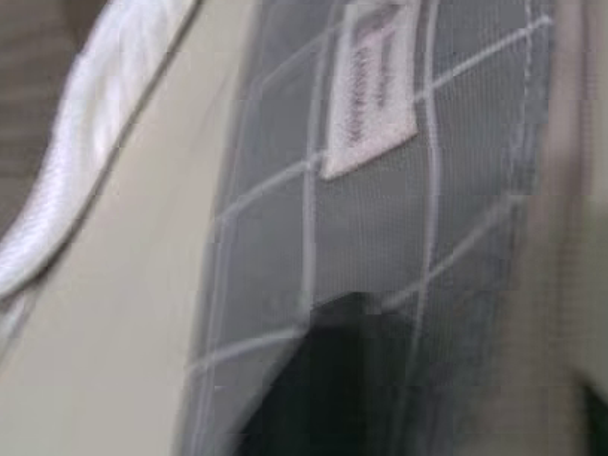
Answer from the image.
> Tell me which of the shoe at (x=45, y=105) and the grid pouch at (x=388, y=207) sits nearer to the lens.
the grid pouch
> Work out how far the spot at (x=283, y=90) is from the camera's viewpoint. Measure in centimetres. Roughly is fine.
17 centimetres
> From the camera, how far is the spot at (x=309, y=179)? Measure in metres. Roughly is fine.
0.14 metres
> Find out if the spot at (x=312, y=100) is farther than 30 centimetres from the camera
nope
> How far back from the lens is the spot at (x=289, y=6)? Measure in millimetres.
195 millimetres
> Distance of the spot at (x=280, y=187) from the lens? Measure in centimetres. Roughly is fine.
15 centimetres
